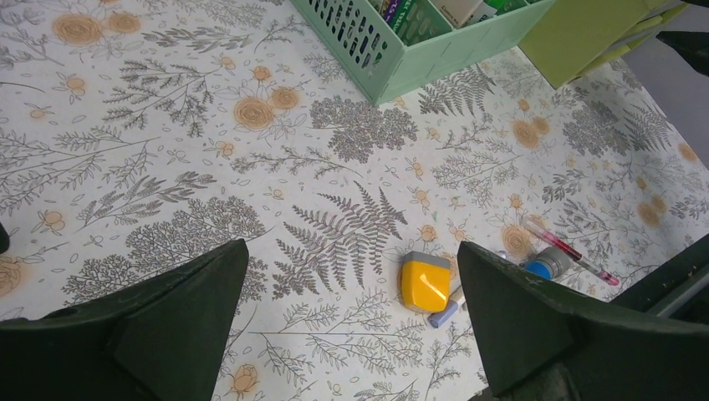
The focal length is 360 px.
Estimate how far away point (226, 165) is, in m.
0.34
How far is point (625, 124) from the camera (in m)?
0.60
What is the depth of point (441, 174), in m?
0.42
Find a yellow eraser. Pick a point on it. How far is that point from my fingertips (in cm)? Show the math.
Where the fingertips would meet: pixel (350, 249), depth ~ 14.9 cm
Yellow eraser: pixel (426, 269), depth ~ 33.6 cm
Forward = object depth - fingertip depth = 33.6 - 14.9 = 18.7 cm
Right of the fingertips ~ 6.8 cm
Down from the fingertips ~ 4.2 cm
Total distance = sqrt(forward**2 + right**2 + down**2) = sqrt(18.7**2 + 6.8**2 + 4.2**2) = 20.3 cm
